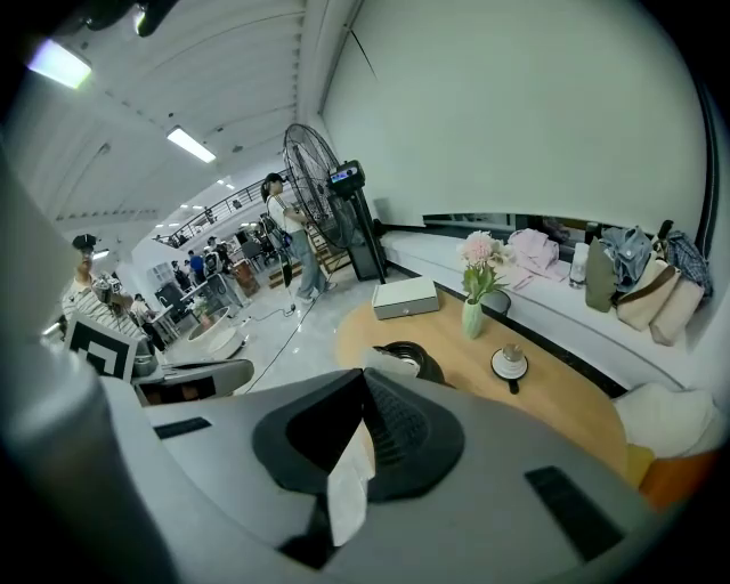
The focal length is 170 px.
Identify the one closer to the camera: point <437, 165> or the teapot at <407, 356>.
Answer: The teapot at <407, 356>
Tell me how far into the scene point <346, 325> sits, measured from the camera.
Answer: ~28.6 inches
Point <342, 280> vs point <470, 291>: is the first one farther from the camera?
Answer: Yes
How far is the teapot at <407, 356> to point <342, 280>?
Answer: ~85.6 inches
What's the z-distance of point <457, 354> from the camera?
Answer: ~17.1 inches
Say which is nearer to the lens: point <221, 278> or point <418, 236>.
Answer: Point <418, 236>
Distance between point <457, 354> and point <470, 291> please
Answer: ~7.1 inches
